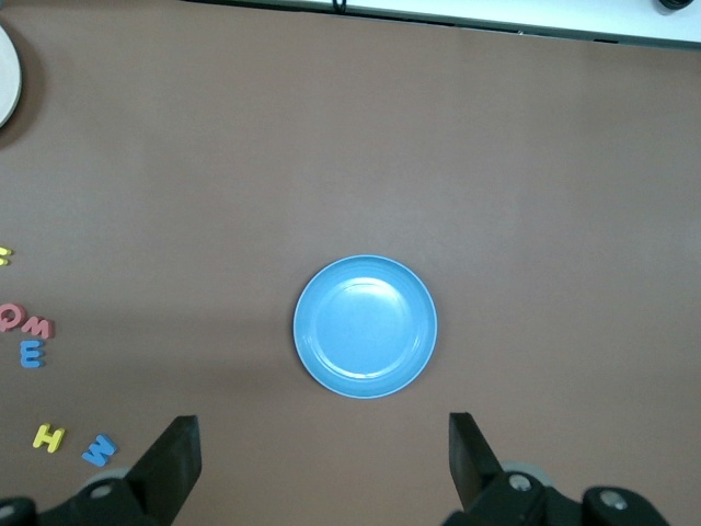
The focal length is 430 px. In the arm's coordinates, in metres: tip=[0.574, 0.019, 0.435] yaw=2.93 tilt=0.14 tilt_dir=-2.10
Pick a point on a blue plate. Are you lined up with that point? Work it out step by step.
Blue plate: pixel (366, 322)
Going straight down, the gripper lands at: (329, 312)
Gap right in the image ~ 0.051 m
Gap up in the image ~ -0.015 m
Image right, in the arm's axes = (cos(yaw), sin(yaw)) = (cos(2.93), sin(2.93)) = (-0.978, 0.210)
Image up, in the arm's axes = (-sin(yaw), cos(yaw)) = (-0.210, -0.978)
Move = gap right * image right + gap up * image up = 0.051 * (-0.978, 0.210) + (-0.015) * (-0.210, -0.978) = (-0.047, 0.025) m
Target = tip + move = (0.574, 0.019) + (-0.047, 0.025) = (0.527, 0.044) m
Length of the move = sqrt((-0.047)**2 + 0.025**2) = 0.053 m
Lined up (within 0.02 m)? 0.053 >= 0.02, so no
